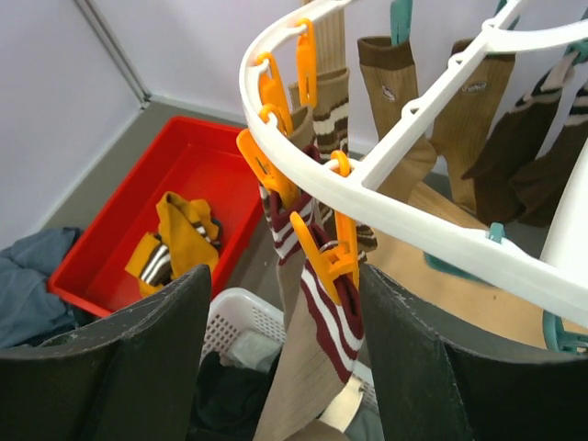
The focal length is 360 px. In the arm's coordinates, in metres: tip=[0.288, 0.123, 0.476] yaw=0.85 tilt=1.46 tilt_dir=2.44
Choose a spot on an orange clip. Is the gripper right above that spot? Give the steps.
Orange clip: pixel (333, 262)
Going straight down, the gripper lands at: (329, 402)
Gap right in the picture ≈ 0.020 m
Gap up in the picture ≈ 0.014 m
Picture right, in the arm's axes = (cos(yaw), sin(yaw)) = (cos(0.85), sin(0.85)) = (0.660, 0.751)
Picture up, in the arm's axes = (-sin(yaw), cos(yaw)) = (-0.751, 0.660)
Move = gap right × picture right + gap up × picture up = 0.020 × (0.660, 0.751) + 0.014 × (-0.751, 0.660) = (0.003, 0.024) m
Target = tip + move = (0.288, 0.123) + (0.003, 0.024) = (0.291, 0.147) m
Distance to move = √(0.003² + 0.024²) = 0.024 m
Lined up (within 0.02 m)? 0.024 ≥ 0.02, so no
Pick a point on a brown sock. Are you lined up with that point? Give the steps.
Brown sock: pixel (457, 142)
Going straight down, the gripper lands at: (329, 402)
Gap right in the picture ≈ 0.201 m
Gap up in the picture ≈ 0.299 m
Picture right, in the arm's axes = (cos(yaw), sin(yaw)) = (cos(0.85), sin(0.85)) = (0.660, 0.751)
Picture up, in the arm's axes = (-sin(yaw), cos(yaw)) = (-0.751, 0.660)
Move = gap right × picture right + gap up × picture up = 0.201 × (0.660, 0.751) + 0.299 × (-0.751, 0.660) = (-0.092, 0.348) m
Target = tip + move = (0.288, 0.123) + (-0.092, 0.348) = (0.196, 0.471) m
Distance to move = √((-0.092)² + 0.348²) = 0.360 m
Lined up (within 0.02 m)? 0.360 ≥ 0.02, so no
